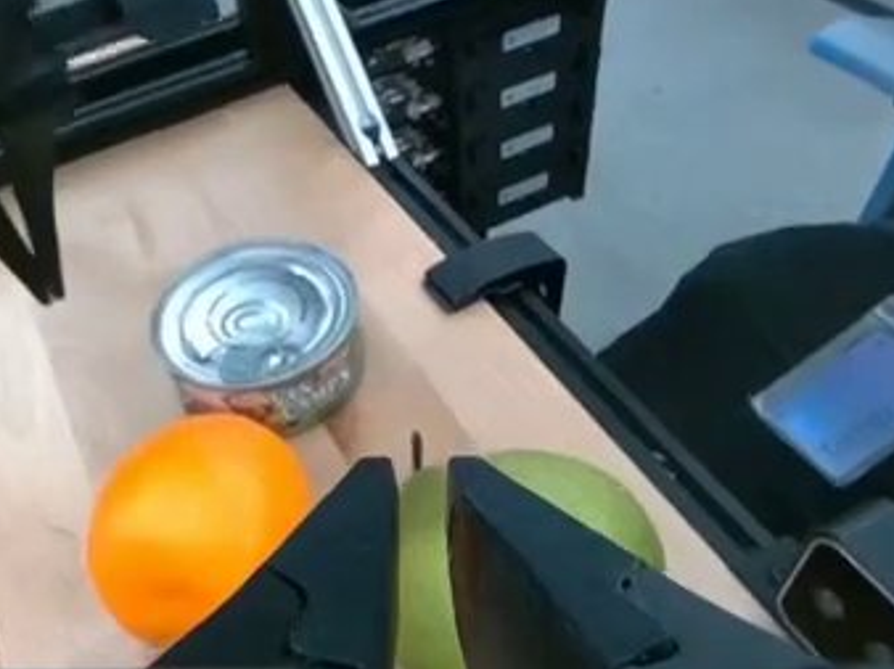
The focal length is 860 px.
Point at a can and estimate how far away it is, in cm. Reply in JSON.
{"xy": [255, 318], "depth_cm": 33.3}
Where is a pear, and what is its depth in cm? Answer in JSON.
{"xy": [572, 485], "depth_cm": 23.3}
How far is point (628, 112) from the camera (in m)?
1.762
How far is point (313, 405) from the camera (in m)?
0.333
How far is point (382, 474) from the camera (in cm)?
10.0
